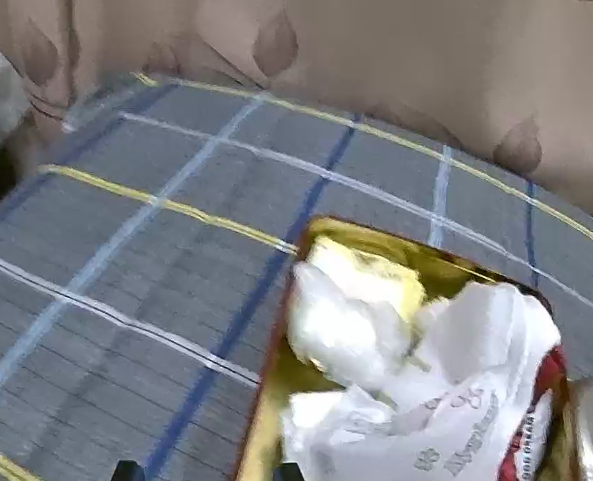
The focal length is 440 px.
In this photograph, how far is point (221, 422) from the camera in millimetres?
208

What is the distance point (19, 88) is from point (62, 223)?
0.49 meters

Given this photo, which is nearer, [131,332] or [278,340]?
[278,340]

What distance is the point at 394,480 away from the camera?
0.441 feet

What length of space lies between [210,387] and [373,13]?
1.300 feet

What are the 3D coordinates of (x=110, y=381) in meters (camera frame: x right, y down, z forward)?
(-0.099, 0.073, 0.210)

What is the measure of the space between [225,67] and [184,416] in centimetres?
43.5

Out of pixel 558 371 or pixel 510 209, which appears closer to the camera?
pixel 558 371

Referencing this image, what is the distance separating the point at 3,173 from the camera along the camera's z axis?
720mm

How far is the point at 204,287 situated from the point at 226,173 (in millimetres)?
130

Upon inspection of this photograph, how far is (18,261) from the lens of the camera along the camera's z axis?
25.8cm

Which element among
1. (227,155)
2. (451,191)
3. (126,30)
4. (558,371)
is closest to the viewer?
(558,371)

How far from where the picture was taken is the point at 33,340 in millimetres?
217

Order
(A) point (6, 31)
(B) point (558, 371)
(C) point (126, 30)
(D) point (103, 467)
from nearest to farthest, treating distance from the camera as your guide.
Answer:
1. (D) point (103, 467)
2. (B) point (558, 371)
3. (C) point (126, 30)
4. (A) point (6, 31)

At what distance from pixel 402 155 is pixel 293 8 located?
196mm

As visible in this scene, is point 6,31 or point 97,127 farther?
point 6,31

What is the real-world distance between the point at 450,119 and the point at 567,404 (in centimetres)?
33.3

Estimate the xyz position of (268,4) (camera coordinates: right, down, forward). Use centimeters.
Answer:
(-1.7, -27.0, 44.8)

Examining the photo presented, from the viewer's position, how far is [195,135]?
40.9 cm

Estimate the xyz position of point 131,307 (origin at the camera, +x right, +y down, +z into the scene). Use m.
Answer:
(-0.099, 0.039, 0.249)

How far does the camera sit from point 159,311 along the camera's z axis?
251 millimetres

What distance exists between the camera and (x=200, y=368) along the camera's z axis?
0.750ft

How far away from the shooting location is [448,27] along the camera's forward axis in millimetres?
393
